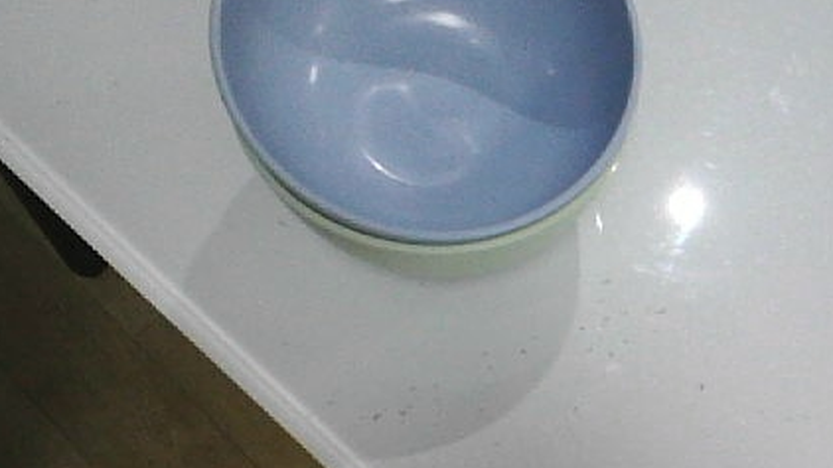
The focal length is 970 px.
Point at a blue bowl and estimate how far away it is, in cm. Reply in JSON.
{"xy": [429, 76], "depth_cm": 37.1}
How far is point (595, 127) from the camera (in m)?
0.335
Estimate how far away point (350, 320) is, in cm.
35.2
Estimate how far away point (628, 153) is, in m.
0.389
